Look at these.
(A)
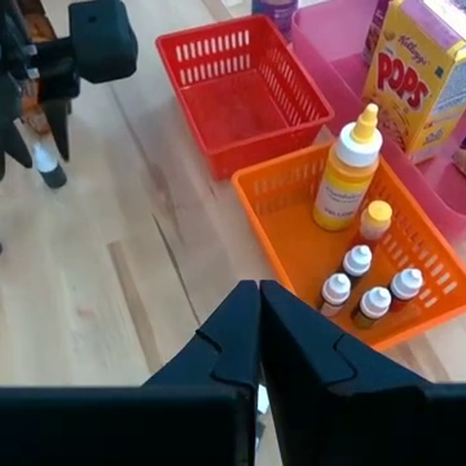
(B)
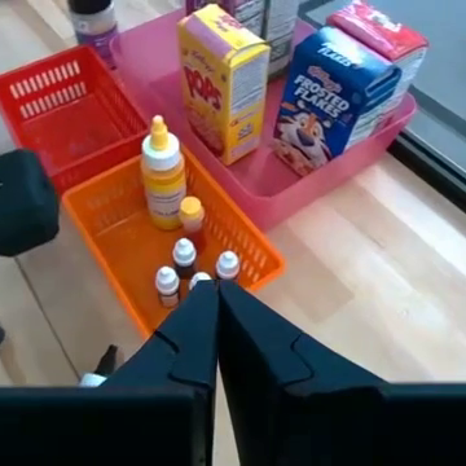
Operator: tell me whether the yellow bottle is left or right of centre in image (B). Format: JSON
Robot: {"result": "left"}
